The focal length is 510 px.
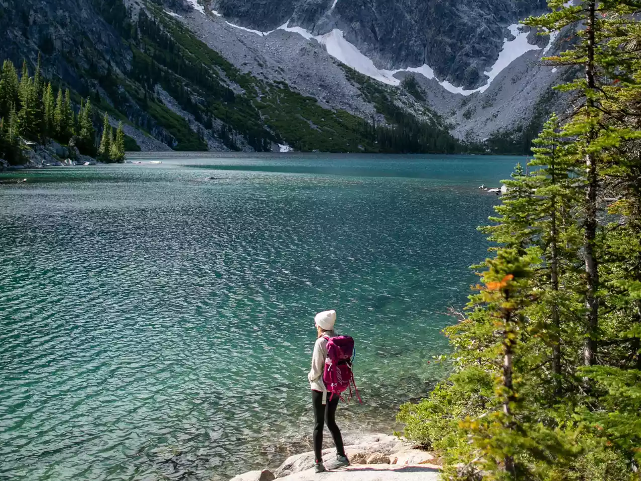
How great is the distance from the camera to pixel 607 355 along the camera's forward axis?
1388 cm

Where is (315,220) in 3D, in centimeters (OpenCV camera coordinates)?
(-67, -250, 6398)

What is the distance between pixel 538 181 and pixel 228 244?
126 ft

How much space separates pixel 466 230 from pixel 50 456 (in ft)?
165

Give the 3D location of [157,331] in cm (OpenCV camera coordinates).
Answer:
(-875, 488, 2729)

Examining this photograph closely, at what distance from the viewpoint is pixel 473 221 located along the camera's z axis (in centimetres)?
6524

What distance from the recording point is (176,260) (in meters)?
42.9

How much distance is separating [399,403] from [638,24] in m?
15.2

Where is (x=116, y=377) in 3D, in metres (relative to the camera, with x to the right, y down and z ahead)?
(-8.75, 5.87, 21.74)

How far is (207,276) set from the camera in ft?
126

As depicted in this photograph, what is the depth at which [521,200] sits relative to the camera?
14.6 metres

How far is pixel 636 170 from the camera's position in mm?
13935

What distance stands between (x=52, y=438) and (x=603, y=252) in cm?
1825

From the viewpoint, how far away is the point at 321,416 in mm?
12198

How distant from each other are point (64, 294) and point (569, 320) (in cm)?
2989

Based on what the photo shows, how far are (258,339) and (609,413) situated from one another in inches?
754

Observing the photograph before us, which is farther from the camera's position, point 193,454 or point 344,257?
point 344,257

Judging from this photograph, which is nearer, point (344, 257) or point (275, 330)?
point (275, 330)

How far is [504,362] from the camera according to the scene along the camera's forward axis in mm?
7874

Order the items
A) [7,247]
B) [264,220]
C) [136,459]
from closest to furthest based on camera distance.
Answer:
[136,459] < [7,247] < [264,220]

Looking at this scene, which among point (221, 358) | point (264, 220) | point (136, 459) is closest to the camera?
point (136, 459)

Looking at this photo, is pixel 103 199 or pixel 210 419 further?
pixel 103 199

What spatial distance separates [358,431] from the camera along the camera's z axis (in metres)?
18.2
